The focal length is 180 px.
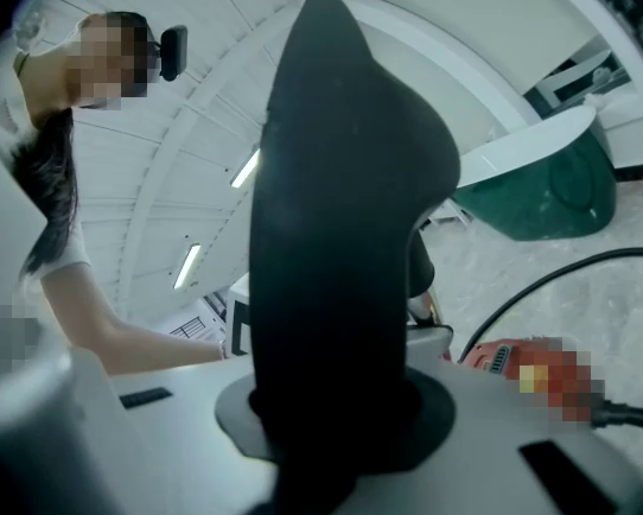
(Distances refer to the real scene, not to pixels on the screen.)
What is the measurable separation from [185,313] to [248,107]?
29.250 feet

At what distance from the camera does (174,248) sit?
2.711 metres

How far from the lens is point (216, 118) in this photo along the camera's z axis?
5.187 ft

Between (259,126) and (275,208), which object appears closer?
(275,208)

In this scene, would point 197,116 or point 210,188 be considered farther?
point 210,188

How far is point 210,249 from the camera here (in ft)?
12.133

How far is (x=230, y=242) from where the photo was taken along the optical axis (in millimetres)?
4202

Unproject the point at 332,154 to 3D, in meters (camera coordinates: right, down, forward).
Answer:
(0.004, -0.037, 0.059)

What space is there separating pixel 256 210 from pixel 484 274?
145.6cm

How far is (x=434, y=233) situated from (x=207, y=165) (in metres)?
3.371

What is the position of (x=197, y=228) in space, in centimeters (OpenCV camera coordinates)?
(-220.4, -49.1, 285.6)

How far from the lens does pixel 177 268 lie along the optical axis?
315.1 centimetres

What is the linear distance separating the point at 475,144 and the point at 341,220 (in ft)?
7.199

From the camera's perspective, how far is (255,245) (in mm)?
64

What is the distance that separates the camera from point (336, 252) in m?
0.060

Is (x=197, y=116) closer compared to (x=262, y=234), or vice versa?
(x=262, y=234)

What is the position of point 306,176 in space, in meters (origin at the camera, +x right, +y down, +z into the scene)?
(-0.006, -0.029, 0.060)

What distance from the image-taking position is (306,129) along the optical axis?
0.059 metres

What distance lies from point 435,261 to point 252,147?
2.934 m

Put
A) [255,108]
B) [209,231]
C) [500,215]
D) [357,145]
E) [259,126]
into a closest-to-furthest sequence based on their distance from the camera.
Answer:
[357,145] < [500,215] < [255,108] < [259,126] < [209,231]

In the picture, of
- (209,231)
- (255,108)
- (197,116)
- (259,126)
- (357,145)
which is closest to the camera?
(357,145)

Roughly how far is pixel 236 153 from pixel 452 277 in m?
3.055

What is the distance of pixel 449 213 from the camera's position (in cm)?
181.7
